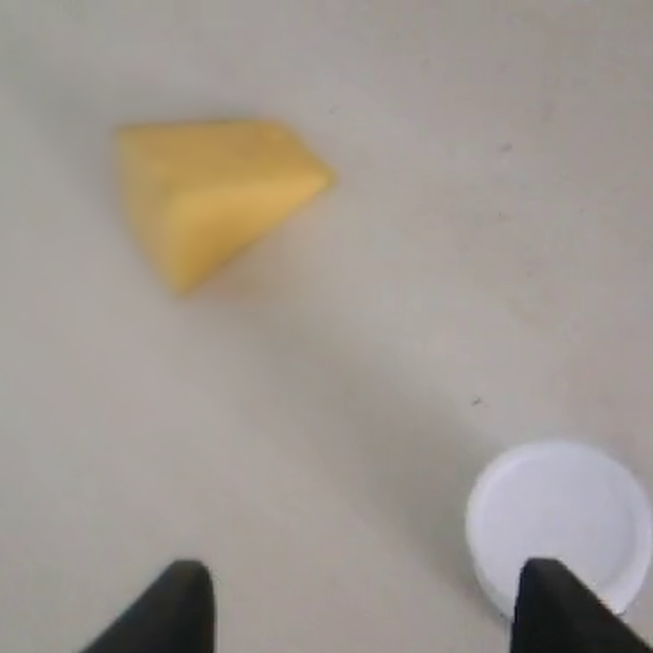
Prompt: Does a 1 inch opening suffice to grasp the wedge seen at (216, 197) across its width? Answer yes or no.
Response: No

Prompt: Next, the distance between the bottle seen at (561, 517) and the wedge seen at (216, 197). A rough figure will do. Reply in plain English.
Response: Just about 7 inches.

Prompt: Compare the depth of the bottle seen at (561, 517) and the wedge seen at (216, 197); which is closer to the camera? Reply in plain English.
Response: the bottle

